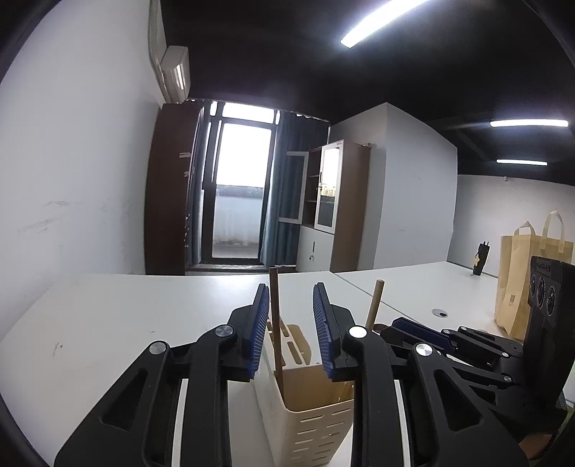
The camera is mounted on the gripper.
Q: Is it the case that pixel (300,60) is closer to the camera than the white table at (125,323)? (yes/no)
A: no
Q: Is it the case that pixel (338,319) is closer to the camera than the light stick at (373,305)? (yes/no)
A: yes
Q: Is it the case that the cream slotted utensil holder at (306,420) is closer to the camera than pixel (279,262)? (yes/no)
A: yes
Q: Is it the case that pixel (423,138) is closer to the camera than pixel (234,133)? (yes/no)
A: yes
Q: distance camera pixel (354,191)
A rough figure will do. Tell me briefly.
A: Approximately 7ft.
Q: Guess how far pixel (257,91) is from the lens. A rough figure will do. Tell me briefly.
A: 8ft or so.
